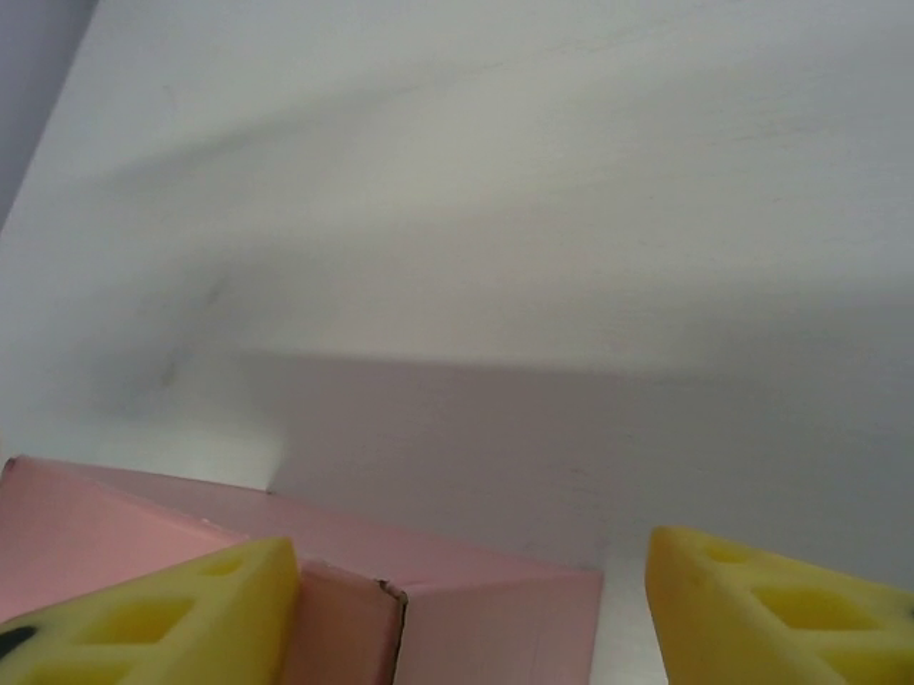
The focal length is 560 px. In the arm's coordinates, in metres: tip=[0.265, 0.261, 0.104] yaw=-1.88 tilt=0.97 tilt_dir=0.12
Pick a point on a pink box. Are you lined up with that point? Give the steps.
Pink box: at (404, 607)
Going straight down, the gripper lands at: (622, 559)
Error right in the image ~ -0.003 m
Error up in the image ~ -0.008 m
Image right, in the arm's axes = (cos(yaw), sin(yaw)) = (cos(-1.88), sin(-1.88)) = (-0.304, -0.953)
Image up, in the arm's axes = (-sin(yaw), cos(yaw)) = (0.953, -0.304)
Move = error right * image right + error up * image up = -0.003 * (-0.304, -0.953) + (-0.008) * (0.953, -0.304) = (-0.007, 0.005) m
Goal = tip + move = (0.265, 0.261) + (-0.007, 0.005) = (0.258, 0.266) m
Distance to move = sqrt((-0.007)**2 + 0.005**2) = 0.009 m
Lined up (within 0.02 m)? 0.009 < 0.02, so yes
